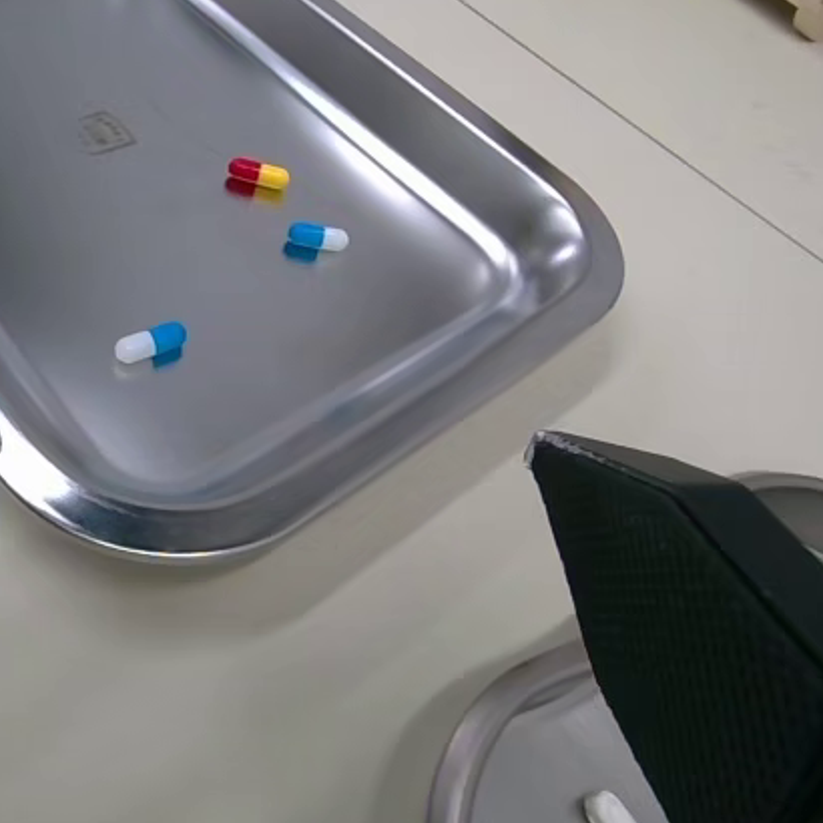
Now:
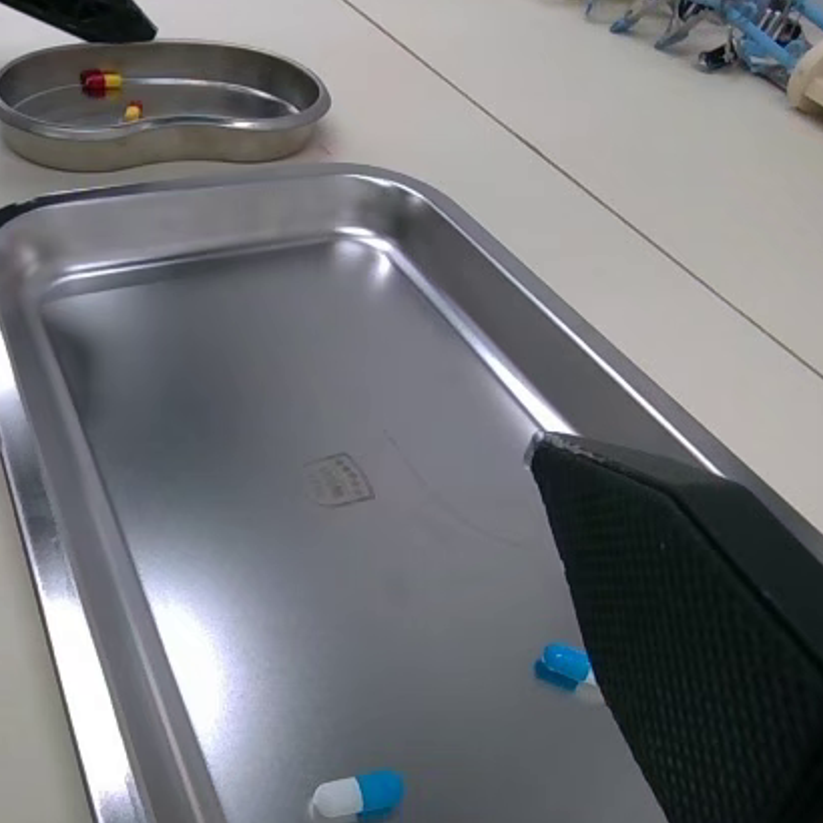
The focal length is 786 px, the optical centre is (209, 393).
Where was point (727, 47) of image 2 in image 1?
out of view
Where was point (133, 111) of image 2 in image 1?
out of view
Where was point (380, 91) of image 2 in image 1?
out of view
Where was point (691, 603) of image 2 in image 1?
on the gripper
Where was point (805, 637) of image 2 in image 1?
on the gripper
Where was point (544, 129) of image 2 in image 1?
out of view
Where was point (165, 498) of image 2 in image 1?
out of view
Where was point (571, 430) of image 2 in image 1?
[299, 76]
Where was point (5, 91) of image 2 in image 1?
out of view
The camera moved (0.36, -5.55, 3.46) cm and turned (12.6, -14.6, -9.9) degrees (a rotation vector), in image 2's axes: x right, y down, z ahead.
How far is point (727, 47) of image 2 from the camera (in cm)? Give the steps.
Same point in image 1: out of view, so can't triangulate
Depth ≈ 56.7 cm
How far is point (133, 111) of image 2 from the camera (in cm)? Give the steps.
Same point in image 1: out of view, so can't triangulate
Depth ≈ 41.7 cm
